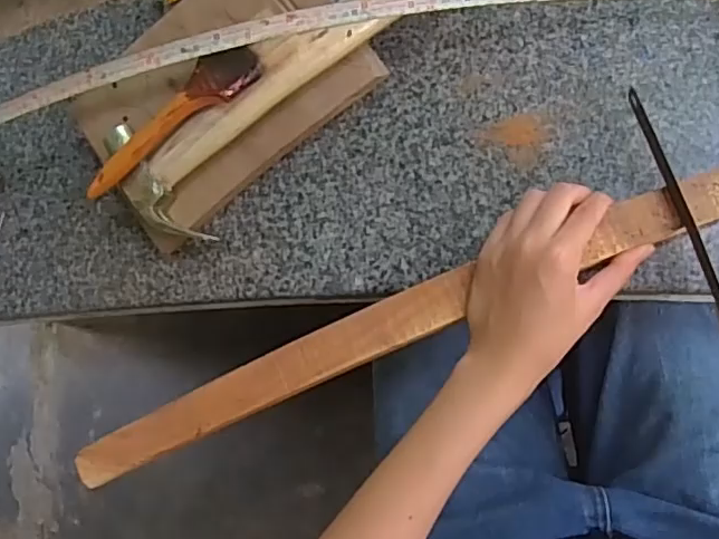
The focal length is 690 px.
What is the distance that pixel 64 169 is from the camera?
585mm

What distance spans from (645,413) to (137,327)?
95.3 cm

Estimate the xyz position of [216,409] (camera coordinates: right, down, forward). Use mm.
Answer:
(-105, 96, 478)

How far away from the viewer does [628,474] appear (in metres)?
0.48

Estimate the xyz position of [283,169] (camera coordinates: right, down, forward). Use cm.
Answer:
(-5.9, -7.7, 51.8)

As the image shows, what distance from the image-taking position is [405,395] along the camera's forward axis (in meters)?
0.57

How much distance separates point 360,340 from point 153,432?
0.574 ft

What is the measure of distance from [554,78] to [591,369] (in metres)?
0.24

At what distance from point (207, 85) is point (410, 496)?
311mm

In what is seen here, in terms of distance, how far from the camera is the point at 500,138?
18.61 inches

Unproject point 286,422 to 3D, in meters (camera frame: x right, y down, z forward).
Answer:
(-0.124, 0.249, 1.110)

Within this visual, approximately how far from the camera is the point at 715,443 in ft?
1.47

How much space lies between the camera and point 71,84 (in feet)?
1.61

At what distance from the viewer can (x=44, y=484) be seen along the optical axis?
1.26m

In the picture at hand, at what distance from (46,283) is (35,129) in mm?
155

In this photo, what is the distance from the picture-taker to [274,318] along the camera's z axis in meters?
1.12

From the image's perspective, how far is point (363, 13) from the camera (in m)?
0.46
